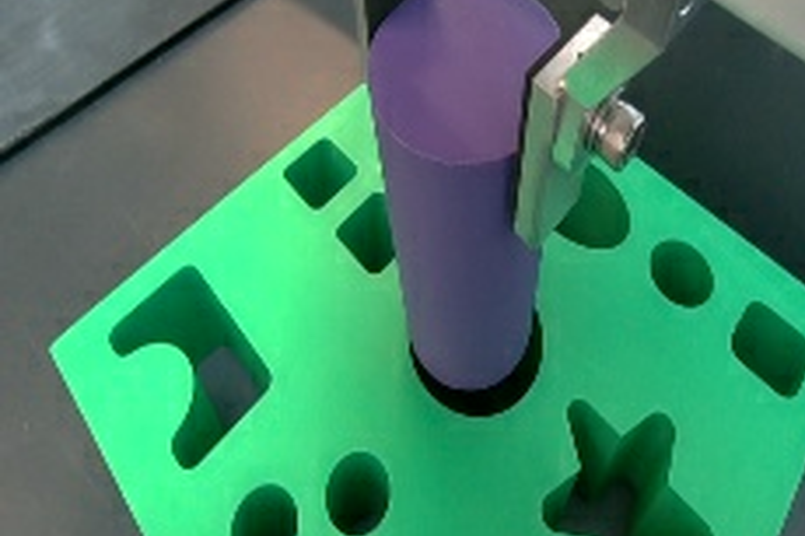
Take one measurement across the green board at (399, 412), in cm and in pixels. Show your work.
Physical size ≈ 26.7 cm
Endpoints: (74, 326), (785, 515)
Size in the image = sqrt((785 - 74)^2 + (515 - 326)^2) = 736 px
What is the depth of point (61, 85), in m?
0.338
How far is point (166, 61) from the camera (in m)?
0.369
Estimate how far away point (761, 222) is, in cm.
28.0
